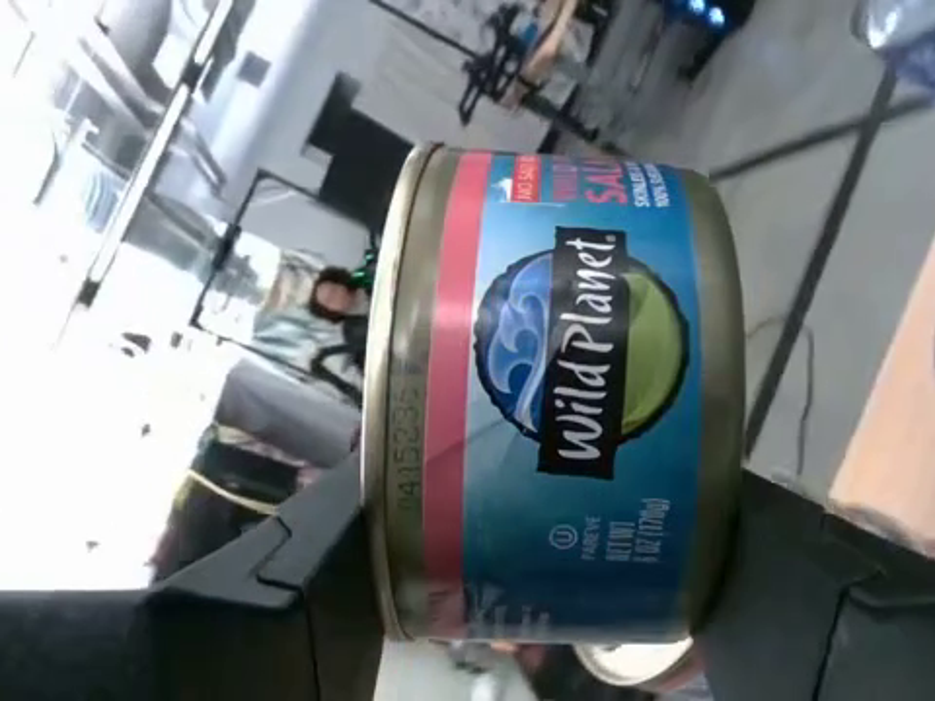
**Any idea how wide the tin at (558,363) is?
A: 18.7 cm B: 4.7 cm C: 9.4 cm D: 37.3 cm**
B

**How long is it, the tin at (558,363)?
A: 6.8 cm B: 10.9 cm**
A

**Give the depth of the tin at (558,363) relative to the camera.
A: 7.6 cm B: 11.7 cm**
A

